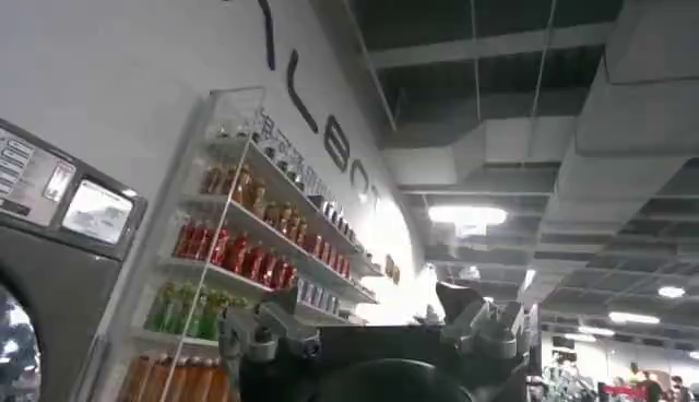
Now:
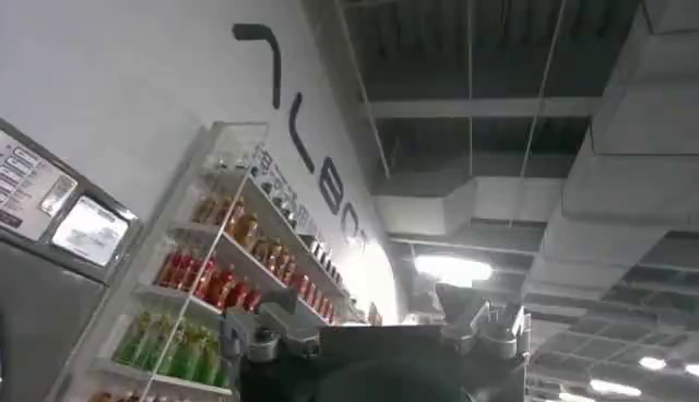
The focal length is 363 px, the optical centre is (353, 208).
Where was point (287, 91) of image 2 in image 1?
[282, 50]
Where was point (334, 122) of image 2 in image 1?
[334, 78]
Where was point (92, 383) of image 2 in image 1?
[129, 349]
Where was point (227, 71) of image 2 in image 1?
[217, 35]
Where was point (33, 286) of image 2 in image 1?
[52, 268]
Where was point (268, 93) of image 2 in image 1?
[261, 55]
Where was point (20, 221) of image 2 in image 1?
[28, 209]
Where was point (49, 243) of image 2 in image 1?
[60, 227]
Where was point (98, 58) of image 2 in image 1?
[83, 36]
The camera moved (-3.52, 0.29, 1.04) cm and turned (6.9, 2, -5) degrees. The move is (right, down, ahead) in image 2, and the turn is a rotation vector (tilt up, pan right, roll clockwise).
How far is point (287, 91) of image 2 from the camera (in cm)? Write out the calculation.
Same point in image 1: (282, 50)
Lens distortion: small
Corrected for the turn = (282, 50) rotated by (-6.9, -2, 5) degrees = (284, 93)
Disparity in x = 284 - 287 = -3 px, too small to triangulate
Depth by eye ≈ 298.5 cm
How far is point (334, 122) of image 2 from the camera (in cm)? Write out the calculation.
Same point in image 1: (334, 78)
Lens distortion: small
Corrected for the turn = (334, 78) rotated by (-6.9, -2, 5) degrees = (331, 124)
Disparity in x = 331 - 334 = -3 px, too small to triangulate
Depth by eye ≈ 399.7 cm
